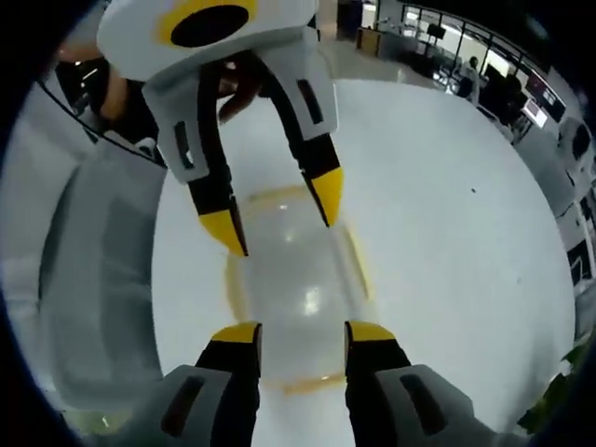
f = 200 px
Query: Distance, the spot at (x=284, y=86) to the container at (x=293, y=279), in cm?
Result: about 19.6 cm
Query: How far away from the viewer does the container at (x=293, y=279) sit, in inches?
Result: about 8.9 in
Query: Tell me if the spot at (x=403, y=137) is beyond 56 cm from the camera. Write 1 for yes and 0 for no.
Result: 0
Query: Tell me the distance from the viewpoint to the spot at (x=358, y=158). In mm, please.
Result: about 312 mm
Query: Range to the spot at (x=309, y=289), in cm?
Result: about 22.0 cm
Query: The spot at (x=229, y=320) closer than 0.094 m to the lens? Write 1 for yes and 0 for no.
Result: 0
